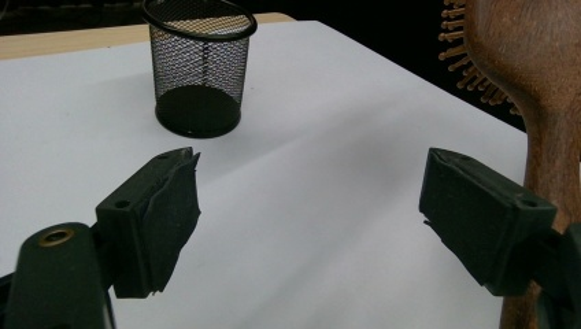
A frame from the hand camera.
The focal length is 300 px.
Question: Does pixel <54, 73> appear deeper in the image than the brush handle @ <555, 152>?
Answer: yep

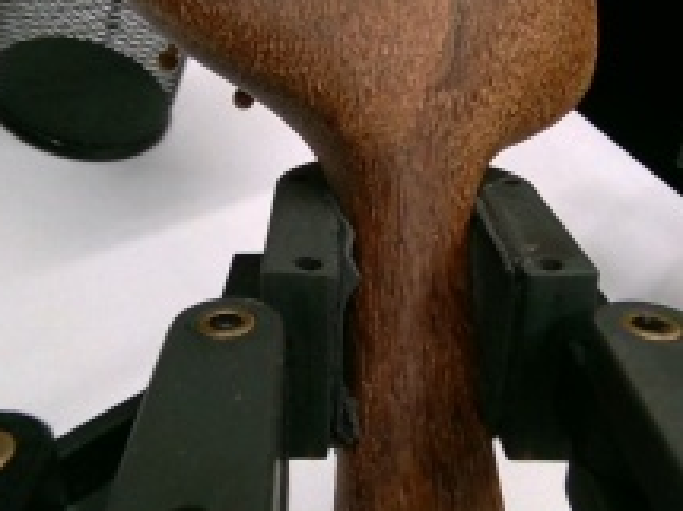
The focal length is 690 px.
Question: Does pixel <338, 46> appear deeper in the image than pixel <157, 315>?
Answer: nope

